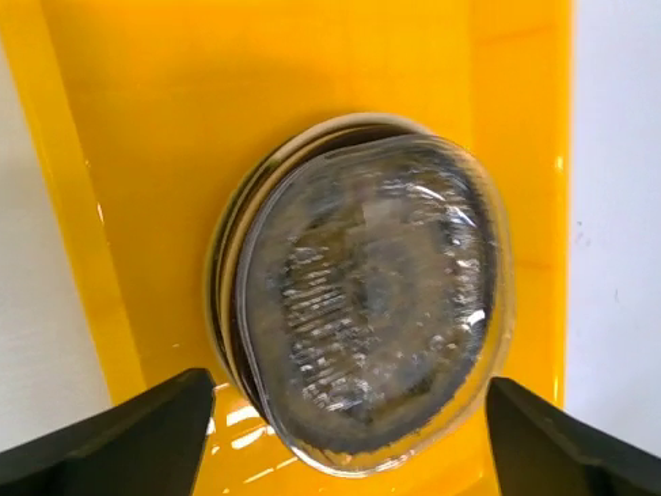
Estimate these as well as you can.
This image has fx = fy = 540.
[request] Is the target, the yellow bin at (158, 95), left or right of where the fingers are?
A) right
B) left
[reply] B) left
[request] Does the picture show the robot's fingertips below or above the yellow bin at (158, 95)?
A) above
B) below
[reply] B) below
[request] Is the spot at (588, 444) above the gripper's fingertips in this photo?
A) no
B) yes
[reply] A) no
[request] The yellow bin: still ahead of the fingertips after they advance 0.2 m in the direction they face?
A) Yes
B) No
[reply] B) No
